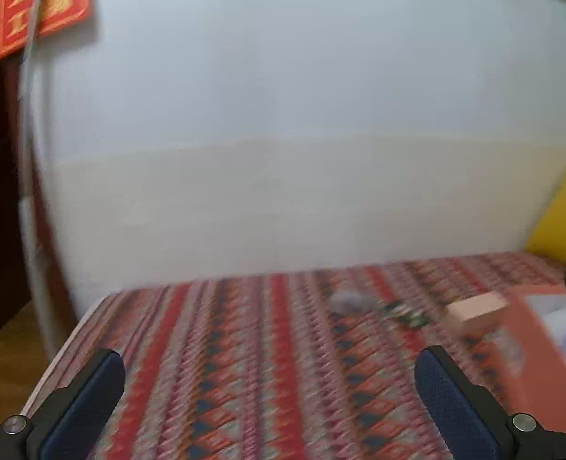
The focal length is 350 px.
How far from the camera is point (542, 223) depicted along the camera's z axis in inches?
32.57

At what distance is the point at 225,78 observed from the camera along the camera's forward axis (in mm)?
700

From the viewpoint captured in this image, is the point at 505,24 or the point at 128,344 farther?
the point at 505,24

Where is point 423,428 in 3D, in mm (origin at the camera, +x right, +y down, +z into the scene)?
(172, 236, 351)

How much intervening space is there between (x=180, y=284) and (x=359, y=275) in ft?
1.319

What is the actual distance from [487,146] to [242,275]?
706 millimetres

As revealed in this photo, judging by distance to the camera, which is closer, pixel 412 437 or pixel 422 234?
pixel 412 437

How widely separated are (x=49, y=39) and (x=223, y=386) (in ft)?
2.819

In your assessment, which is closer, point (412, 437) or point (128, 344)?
point (412, 437)

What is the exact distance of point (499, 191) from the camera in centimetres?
81.6

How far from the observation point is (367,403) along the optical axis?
40.6cm

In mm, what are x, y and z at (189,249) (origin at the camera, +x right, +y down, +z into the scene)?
(-221, 44, 809)

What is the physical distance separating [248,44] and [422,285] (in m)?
0.629

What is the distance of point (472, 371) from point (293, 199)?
516 mm

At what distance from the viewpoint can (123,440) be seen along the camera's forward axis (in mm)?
350

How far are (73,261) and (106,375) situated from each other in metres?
0.872

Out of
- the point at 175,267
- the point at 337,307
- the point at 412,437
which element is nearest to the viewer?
the point at 412,437

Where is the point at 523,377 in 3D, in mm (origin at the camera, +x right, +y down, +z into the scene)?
(311, 183, 343)

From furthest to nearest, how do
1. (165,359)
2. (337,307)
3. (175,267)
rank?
(175,267) > (337,307) > (165,359)

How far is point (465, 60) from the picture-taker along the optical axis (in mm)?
710

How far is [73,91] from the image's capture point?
673 millimetres

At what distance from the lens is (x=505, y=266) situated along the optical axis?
733mm

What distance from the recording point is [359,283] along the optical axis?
0.719 meters
